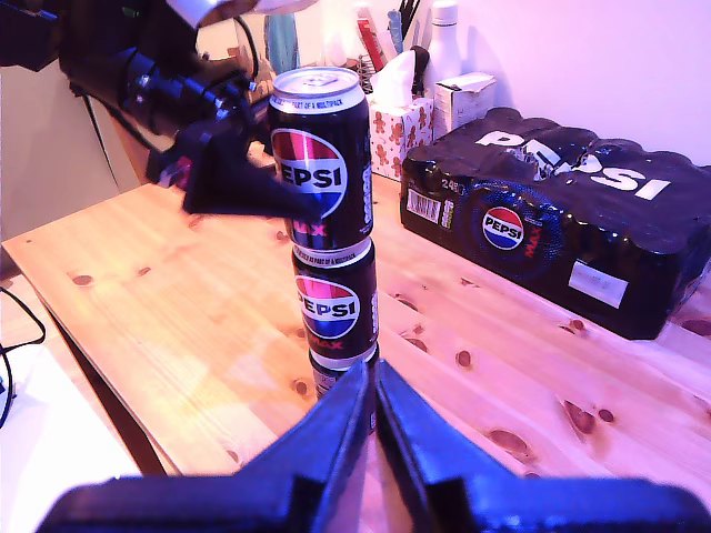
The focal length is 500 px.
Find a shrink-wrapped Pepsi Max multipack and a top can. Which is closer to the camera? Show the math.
Shrink-wrapped Pepsi Max multipack: pixel (596, 222), depth ≈ 56.2 cm
Top can: pixel (312, 89), depth ≈ 28.8 cm
Compare the depths: 28.8 < 56.2
Closer: top can
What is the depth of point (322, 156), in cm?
30.0
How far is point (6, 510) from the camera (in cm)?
45.3
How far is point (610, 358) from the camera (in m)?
0.561
